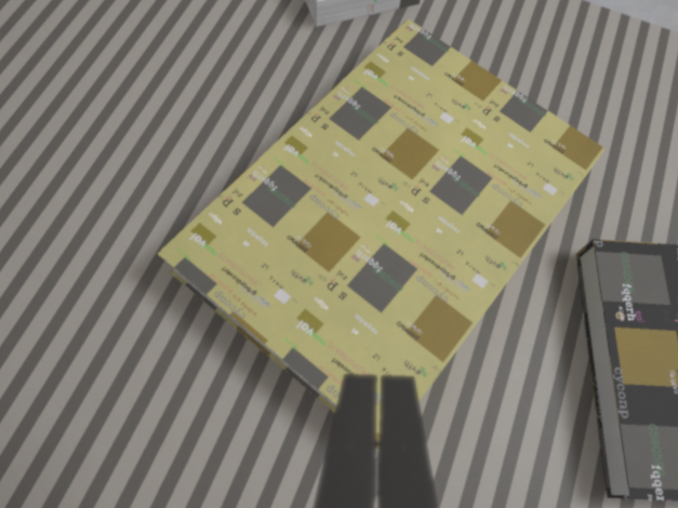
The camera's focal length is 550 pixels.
I'd like the distance from the camera to the book at pixel x=384, y=217. Report lengths in inches. Number only.
10.6
What distance separates the spot at pixel x=233, y=286 from the camera? Report lengths in inches. Number only.
10.0
Compute the depth of the spot at pixel x=201, y=470 in camera coordinates. Report lengths in inches. Number only.
9.7
Please compute the straight-line distance between the book at pixel x=384, y=217 and the spot at pixel x=635, y=9. Report lengths in inches. Number only.
67.7
Which lies at the greater depth: the spot at pixel x=63, y=317 or the spot at pixel x=635, y=9?
spot at pixel x=635, y=9
